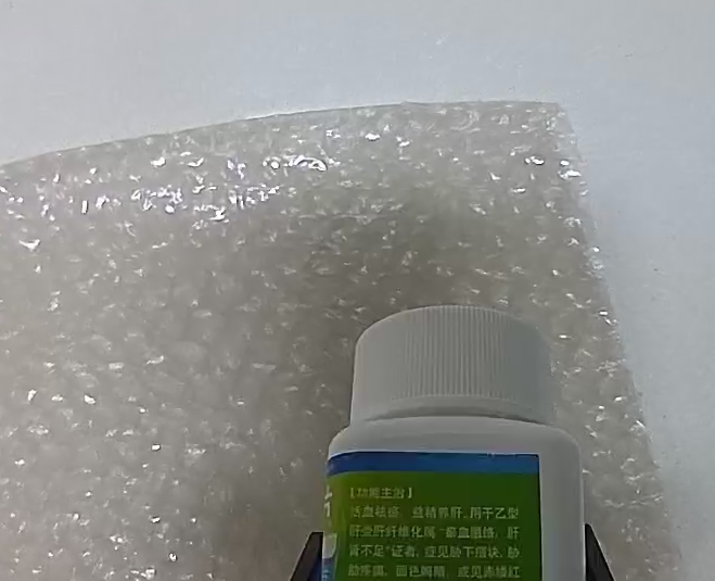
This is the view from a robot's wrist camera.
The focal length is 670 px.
What depth does the camera see the white pill bottle seen at column 454, row 539 at?
88mm
What depth does the camera see the point at column 418, row 35 at?
254mm
What depth does the camera see the point at column 198, row 262 at?
209mm
What depth does the camera see the point at column 228, row 421 at?
185mm
What depth does the camera see the point at column 224, row 450 at?
182mm
What depth does the camera see the point at column 218, row 318 at?
200mm
What distance separates the point at column 214, row 329 from the camera?
198mm
The point at column 697, row 220 is how far from the camera?
215mm
